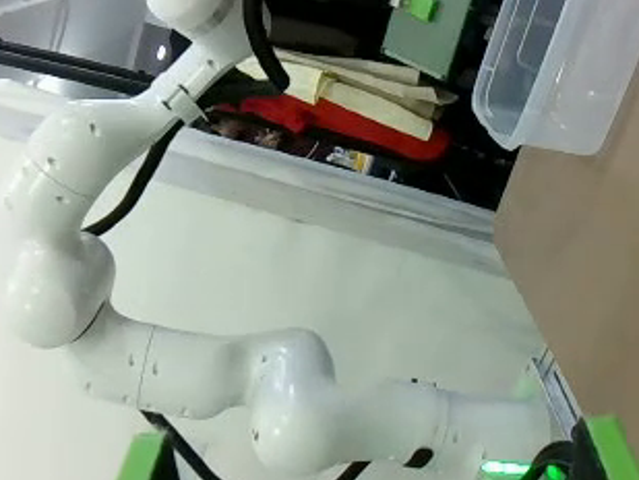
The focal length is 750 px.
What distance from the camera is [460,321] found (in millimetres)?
2096

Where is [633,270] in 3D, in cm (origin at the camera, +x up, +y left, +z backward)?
(-2.7, -27.5, -61.5)

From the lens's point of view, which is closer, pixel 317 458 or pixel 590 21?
pixel 590 21

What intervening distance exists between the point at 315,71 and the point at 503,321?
88.6cm

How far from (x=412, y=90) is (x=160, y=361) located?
1.29 meters

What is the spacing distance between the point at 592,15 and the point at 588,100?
8.7 cm

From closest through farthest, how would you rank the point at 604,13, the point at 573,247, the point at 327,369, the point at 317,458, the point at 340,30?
the point at 604,13, the point at 573,247, the point at 317,458, the point at 327,369, the point at 340,30

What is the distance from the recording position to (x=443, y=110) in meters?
2.07

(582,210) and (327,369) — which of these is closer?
(582,210)

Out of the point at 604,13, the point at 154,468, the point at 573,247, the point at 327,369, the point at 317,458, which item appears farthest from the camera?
the point at 327,369

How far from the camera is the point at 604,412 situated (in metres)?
0.60

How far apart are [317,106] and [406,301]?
60.1cm

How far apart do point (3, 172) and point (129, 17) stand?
4228mm

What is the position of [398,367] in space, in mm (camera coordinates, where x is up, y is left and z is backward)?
(-371, -227, -2144)

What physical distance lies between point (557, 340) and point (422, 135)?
136.6 centimetres

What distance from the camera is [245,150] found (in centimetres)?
232.6

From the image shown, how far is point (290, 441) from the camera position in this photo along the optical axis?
2.791ft

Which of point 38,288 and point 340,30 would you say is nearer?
point 38,288

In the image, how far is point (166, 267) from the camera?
203.7 centimetres

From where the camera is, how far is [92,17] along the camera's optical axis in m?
4.79

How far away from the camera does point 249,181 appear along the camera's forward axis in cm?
211.4

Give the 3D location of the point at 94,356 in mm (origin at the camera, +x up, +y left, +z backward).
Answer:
(-142, 276, -878)

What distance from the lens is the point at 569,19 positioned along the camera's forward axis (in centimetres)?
64.5
